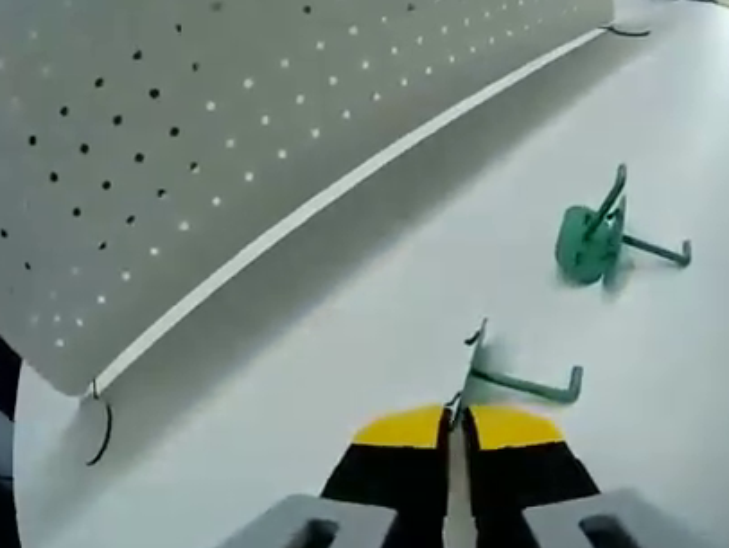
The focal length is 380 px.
The range from the camera to the white pegboard @ <261, 40> is 19 cm.
From the viewpoint of this photo, the small green hook @ <543, 390> is 12 cm away.
Looking at pixel <706, 459> and pixel <419, 227>, the one further back is pixel <419, 227>.
The camera sees pixel <710, 6> at a depth of 34 cm.
